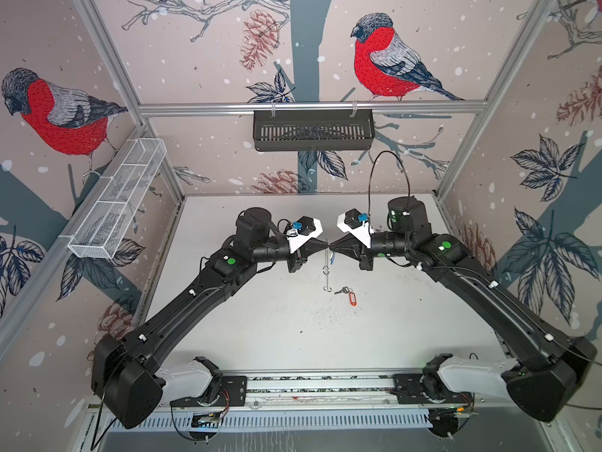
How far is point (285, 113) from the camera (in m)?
0.954
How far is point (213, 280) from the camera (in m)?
0.509
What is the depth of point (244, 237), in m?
0.549
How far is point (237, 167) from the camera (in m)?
1.192
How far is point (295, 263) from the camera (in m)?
0.596
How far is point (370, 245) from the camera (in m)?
0.604
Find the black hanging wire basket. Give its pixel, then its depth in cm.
(289, 132), 109.9 cm
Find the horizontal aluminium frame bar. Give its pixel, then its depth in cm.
(408, 108), 97.2 cm
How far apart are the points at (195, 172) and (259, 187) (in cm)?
29.1
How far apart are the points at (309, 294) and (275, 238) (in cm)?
40.0
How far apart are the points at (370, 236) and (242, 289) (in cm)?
30.3
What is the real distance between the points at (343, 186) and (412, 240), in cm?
75.4
